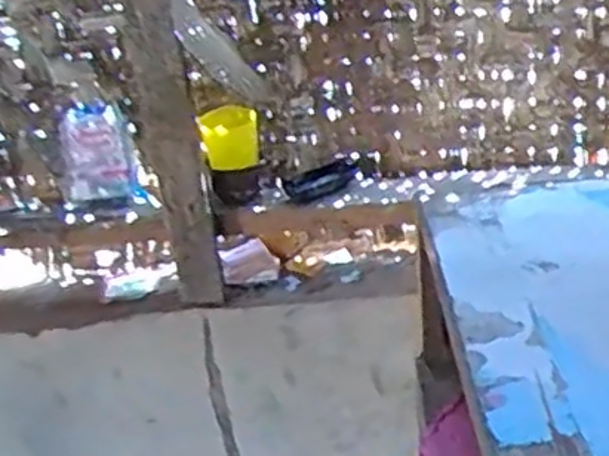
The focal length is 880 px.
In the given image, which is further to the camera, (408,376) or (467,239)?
(408,376)

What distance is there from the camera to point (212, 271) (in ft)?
3.962

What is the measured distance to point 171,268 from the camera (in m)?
1.349

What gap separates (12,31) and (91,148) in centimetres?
18.2

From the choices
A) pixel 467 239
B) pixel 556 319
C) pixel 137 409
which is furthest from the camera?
pixel 137 409

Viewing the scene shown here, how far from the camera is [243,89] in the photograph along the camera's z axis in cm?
110.5

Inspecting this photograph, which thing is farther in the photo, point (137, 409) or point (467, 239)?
point (137, 409)

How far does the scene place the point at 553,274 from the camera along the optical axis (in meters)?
0.846

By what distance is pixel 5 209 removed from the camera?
1281 millimetres

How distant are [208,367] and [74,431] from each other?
23.7cm

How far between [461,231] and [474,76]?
398 mm

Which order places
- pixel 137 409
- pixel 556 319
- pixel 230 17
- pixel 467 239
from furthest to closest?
pixel 137 409 → pixel 230 17 → pixel 467 239 → pixel 556 319

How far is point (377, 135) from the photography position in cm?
129.3

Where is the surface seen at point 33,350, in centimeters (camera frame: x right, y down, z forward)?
(-37.2, 17.0, 128.1)

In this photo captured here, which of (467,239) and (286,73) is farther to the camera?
(286,73)

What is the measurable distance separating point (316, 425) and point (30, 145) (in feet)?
1.886

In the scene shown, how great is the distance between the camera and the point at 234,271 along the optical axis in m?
1.319

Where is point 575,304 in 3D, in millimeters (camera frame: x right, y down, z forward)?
(254, 72, 800)

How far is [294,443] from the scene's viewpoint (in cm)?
135.7

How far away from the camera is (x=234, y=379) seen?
1298mm

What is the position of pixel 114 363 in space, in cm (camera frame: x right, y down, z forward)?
(-26.5, 19.2, 129.0)

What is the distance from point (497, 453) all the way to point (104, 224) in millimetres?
756

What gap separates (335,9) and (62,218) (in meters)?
0.469
